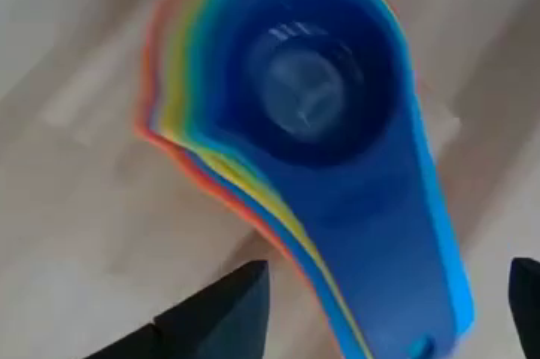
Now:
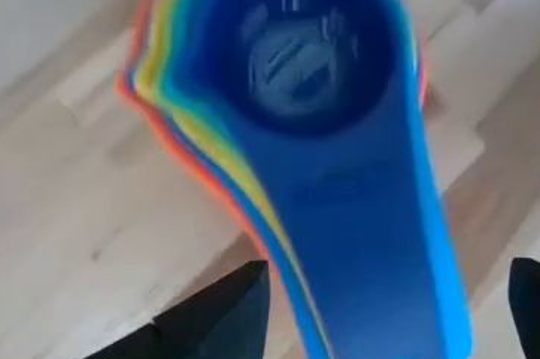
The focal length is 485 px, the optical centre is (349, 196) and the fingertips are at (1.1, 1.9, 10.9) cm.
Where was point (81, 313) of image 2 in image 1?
[105, 325]
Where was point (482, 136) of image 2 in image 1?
[458, 113]
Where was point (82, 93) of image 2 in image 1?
[74, 109]
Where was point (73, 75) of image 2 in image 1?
[60, 93]
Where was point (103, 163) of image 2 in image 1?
[107, 179]
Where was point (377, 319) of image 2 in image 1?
[399, 308]
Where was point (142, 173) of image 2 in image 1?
[147, 186]
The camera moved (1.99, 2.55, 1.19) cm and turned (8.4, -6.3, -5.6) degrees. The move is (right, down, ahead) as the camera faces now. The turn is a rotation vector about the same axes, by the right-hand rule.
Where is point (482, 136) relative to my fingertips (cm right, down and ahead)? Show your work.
In image 1: (458, 113)
Lens distortion: small
Without the rotation = (458, 113) rotated by (-8.4, 6.3, 5.6) degrees = (518, 197)
Disparity in y = 197 - 136 = 61 px
Pixels from centre = 197 - 196 = 1 px
Depth = (focal length · move down - pixels from centre · move ahead) / disparity = (485 · 2.55 - 1 · 1.19) / 61 = (1236.75 - 1.19) / 61 = 1235.56 / 61 = 20.3 cm
Right of the camera = (x - centre x) · depth / focal length = (482 - 349) · 20.3 / 485 = 5.6 cm
Down from the camera = (y - centre y) · depth / focal length = (136 - 196) · 20.3 / 485 = -2.5 cm
From the fingertips = (right, down, depth) - fingertips = (5.6, -2.5, 20.3) - (1.1, 1.9, 10.9) = (4.5, -4.4, 9.4) cm
Between the fingers? no
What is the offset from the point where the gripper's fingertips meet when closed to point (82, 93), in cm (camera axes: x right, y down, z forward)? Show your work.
In image 1: (74, 109)
Lens distortion: small
Without the rotation = (74, 109) rotated by (-8.4, 6.3, 5.6) degrees = (150, 162)
Disparity in y = 162 - 93 = 69 px
Pixels from centre = 162 - 196 = -34 px
Depth = (focal length · move down - pixels from centre · move ahead) / disparity = (485 · 2.55 - (-34) · 1.19) / 69 = (1236.75 - (-40.46)) / 69 = 1277.21 / 69 = 18.5 cm
Right of the camera = (x - centre x) · depth / focal length = (82 - 349) · 18.5 / 485 = -10.2 cm
Down from the camera = (y - centre y) · depth / focal length = (93 - 196) · 18.5 / 485 = -3.9 cm
From the fingertips = (right, down, depth) - fingertips = (-10.2, -3.9, 18.5) - (1.1, 1.9, 10.9) = (-11.3, -5.8, 7.6) cm
Between the fingers? no
